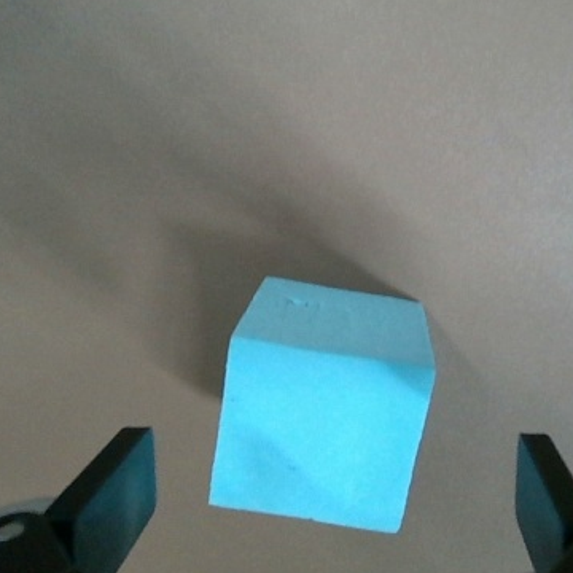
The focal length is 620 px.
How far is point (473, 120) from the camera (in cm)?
22.1
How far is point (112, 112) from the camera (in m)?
0.220
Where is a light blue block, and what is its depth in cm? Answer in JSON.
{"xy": [330, 368], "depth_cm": 17.8}
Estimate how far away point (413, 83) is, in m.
0.218
